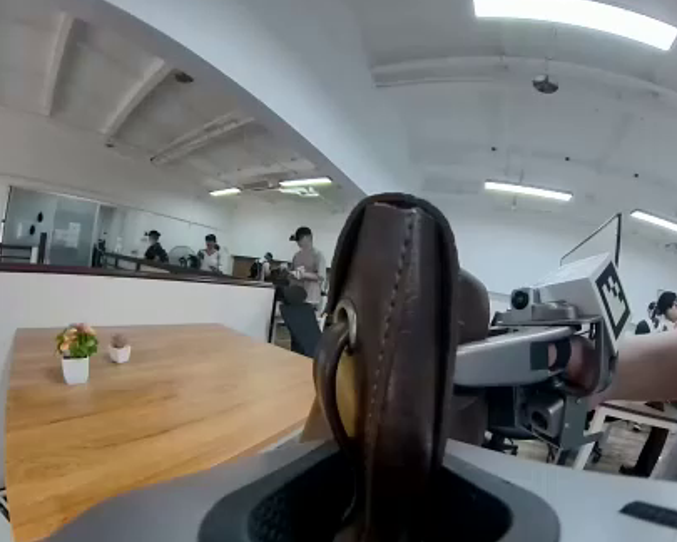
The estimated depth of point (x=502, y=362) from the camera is 0.12 m.
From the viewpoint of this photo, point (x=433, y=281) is 0.08 m away.
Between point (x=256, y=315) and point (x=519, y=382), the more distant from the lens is point (x=256, y=315).
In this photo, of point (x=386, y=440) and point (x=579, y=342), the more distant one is point (x=579, y=342).
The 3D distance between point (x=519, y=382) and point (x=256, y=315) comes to 1.78 m.
